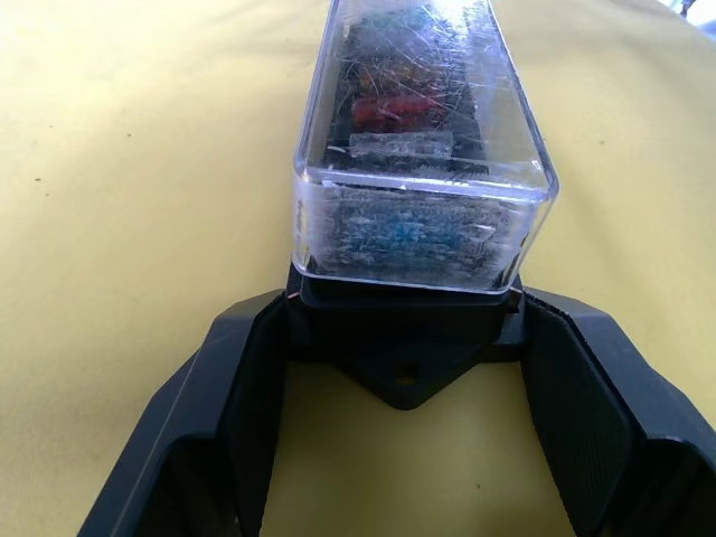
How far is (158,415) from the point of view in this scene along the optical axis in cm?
6.1

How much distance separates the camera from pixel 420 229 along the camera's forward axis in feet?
0.234

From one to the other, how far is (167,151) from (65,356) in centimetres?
7.7

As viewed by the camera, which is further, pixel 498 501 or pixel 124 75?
pixel 124 75

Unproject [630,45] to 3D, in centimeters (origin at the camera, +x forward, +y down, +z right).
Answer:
(21.8, -11.2, 13.5)

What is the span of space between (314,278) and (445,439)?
43 mm

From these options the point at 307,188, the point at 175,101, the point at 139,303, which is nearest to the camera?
the point at 307,188

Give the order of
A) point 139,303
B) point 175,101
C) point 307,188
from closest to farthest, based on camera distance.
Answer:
point 307,188
point 139,303
point 175,101

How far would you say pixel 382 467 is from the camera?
0.085 metres

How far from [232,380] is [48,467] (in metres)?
0.049

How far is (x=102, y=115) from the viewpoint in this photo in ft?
0.530

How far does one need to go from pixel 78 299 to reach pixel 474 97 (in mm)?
101

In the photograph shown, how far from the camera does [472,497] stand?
0.081 m

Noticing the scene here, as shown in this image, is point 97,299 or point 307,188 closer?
point 307,188

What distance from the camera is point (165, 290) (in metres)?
0.107

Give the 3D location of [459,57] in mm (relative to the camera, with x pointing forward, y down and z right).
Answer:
(98, -47, 22)

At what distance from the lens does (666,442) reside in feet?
0.181

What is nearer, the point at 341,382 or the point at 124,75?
the point at 341,382

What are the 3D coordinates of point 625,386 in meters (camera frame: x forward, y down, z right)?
(0.061, 0.017, 0.037)

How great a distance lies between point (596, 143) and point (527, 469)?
0.405 ft

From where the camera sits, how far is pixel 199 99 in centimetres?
16.9

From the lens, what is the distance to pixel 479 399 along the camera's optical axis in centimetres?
9.0

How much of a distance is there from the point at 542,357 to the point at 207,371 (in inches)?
2.31
